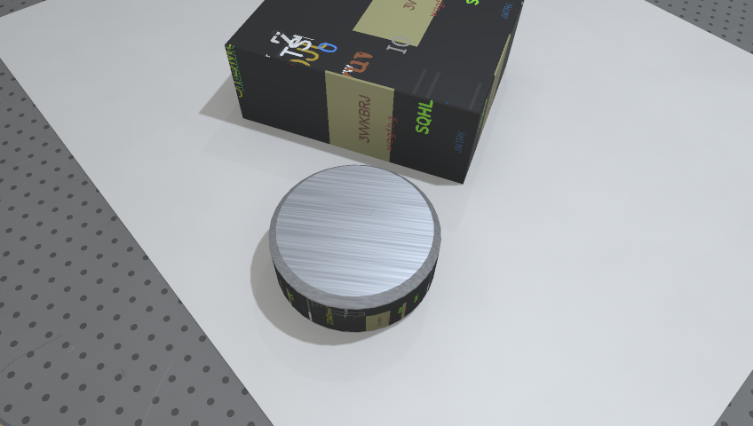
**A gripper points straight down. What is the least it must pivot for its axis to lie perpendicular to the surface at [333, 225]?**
Approx. 0 degrees

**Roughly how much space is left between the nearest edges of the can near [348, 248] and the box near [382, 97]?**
Approx. 1.2 in

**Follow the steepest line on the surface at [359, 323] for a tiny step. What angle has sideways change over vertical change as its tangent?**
Approx. 0 degrees

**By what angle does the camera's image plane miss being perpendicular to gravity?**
Approx. 36 degrees

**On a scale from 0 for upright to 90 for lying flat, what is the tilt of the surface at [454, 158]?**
Approx. 0 degrees

